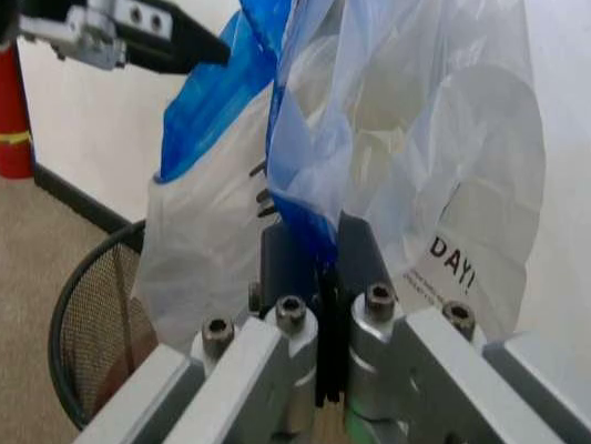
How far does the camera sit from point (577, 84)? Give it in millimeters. 376 mm
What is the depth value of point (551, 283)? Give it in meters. 0.440 m
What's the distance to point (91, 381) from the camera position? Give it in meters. 0.368 m
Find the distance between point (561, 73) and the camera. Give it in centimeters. 37.9 cm
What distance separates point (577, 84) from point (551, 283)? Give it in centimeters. 17.1 cm
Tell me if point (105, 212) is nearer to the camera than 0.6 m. no
